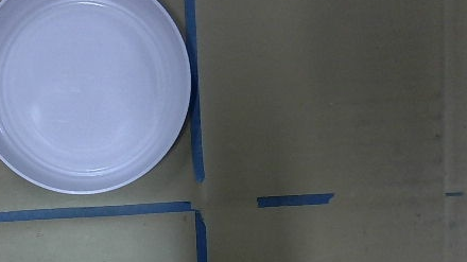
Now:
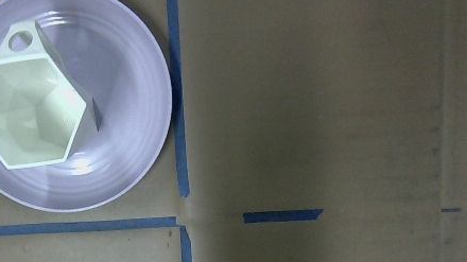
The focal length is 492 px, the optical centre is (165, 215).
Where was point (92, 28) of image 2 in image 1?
[112, 15]
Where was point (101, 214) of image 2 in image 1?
[117, 198]
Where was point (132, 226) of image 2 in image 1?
[147, 211]
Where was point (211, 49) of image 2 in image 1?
[227, 37]
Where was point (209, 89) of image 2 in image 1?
[225, 76]
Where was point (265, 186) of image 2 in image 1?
[279, 170]
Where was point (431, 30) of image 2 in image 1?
[433, 23]
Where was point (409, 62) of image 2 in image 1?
[413, 52]
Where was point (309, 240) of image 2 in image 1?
[321, 223]
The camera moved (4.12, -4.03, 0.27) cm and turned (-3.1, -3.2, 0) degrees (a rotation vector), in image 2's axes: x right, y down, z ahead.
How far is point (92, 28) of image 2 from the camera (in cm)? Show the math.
Same point in image 1: (112, 15)
Lens distortion: small
Corrected for the turn = (112, 15) rotated by (3.1, 3.2, 0) degrees = (139, -16)
Shift in x = 139 − 92 = 47 px
Pixels from centre = 139 − 165 = -26 px
Depth = (focal length × move right − pixels from centre × move ahead) ÷ shift = (492 × 4.12 − (-26) × 0.27) ÷ 47 = (2027.04 − (-7.02)) ÷ 47 = 2034.06 ÷ 47 = 43.3 cm
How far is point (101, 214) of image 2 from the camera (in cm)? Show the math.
Same point in image 1: (117, 198)
Lens distortion: small
Corrected for the turn = (117, 198) rotated by (3.1, 3.2, 0) degrees = (145, 171)
Shift in x = 145 − 101 = 44 px
Pixels from centre = 145 − 165 = -20 px
Depth = (focal length × move right − pixels from centre × move ahead) ÷ shift = (492 × 4.12 − (-20) × 0.27) ÷ 44 = (2027.04 − (-5.4)) ÷ 44 = 2032.44 ÷ 44 = 46.2 cm
